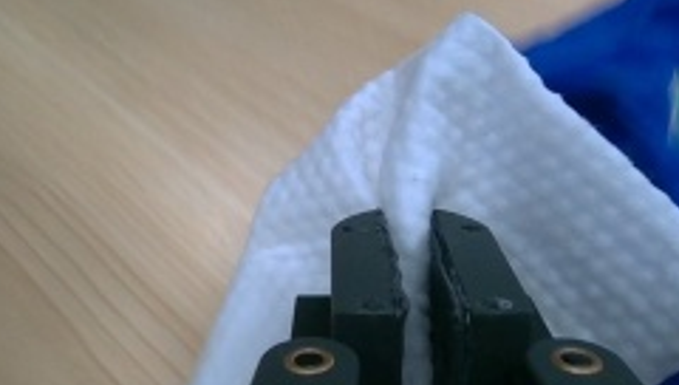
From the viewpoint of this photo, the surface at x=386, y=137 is 11.9 centimetres away.
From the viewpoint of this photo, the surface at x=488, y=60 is 10.9 centimetres away.
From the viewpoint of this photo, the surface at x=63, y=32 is 18.2 centimetres away.
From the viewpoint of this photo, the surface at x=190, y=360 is 11.9 centimetres away.
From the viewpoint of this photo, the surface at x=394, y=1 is 18.4 centimetres away.
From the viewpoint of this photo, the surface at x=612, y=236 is 8.7 centimetres away.
